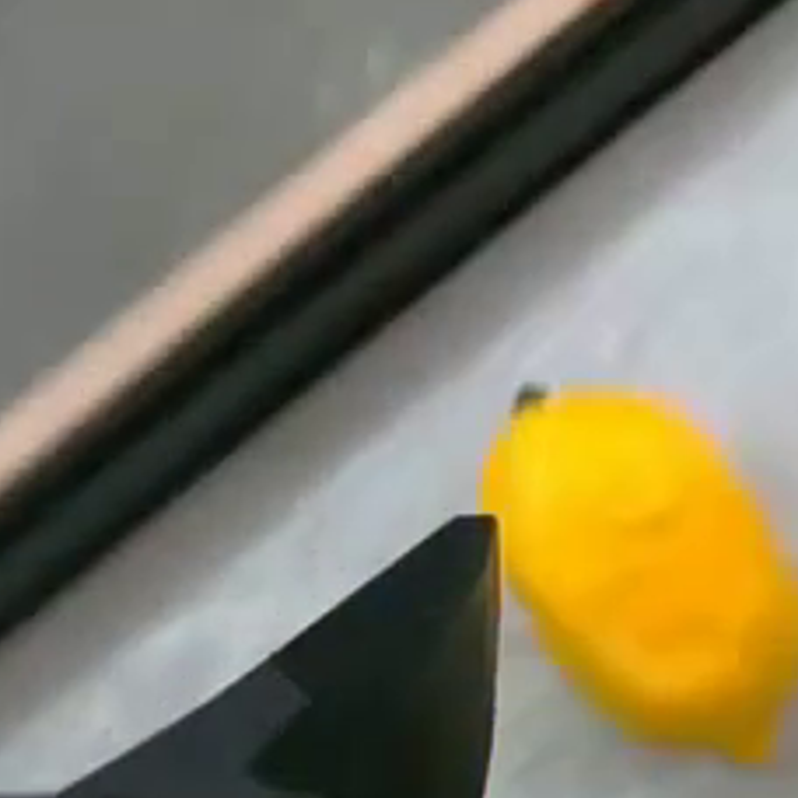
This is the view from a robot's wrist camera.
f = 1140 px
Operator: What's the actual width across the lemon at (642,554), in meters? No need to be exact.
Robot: Approximately 0.04 m
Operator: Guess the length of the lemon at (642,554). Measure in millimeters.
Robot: Approximately 74 mm
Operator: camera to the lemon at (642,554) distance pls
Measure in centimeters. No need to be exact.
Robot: Approximately 19 cm
